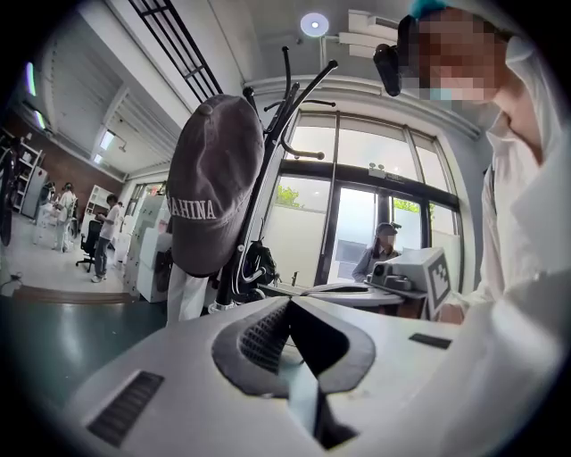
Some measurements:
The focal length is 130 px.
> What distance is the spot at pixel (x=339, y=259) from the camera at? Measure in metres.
Around 1.726 metres
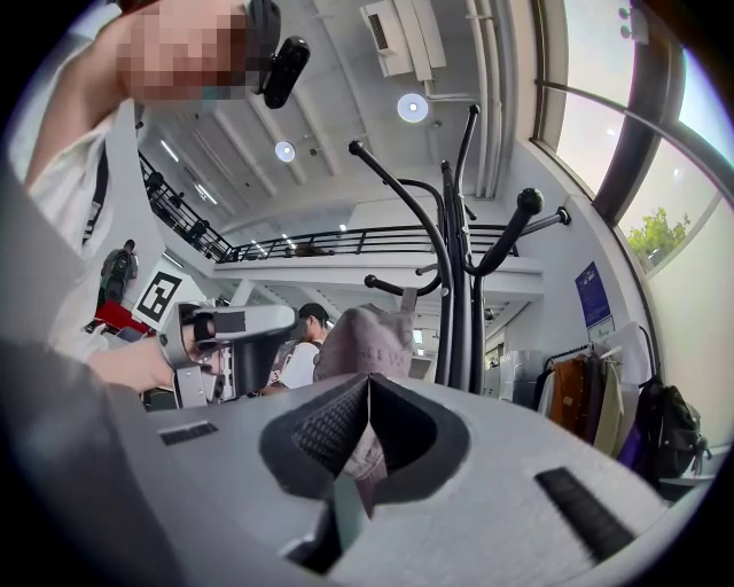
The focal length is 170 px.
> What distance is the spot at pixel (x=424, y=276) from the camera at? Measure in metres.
Around 2.142 metres
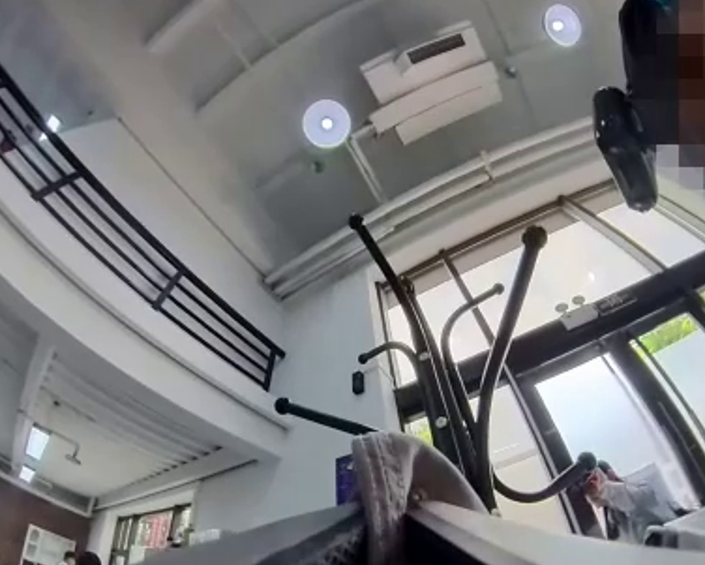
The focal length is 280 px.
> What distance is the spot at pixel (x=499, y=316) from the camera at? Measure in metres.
Around 2.282 metres
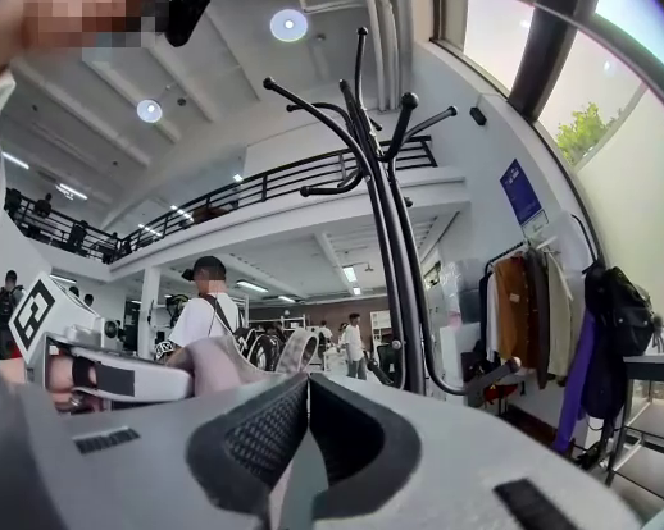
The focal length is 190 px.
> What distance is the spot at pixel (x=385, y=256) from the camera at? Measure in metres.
Around 0.258 metres
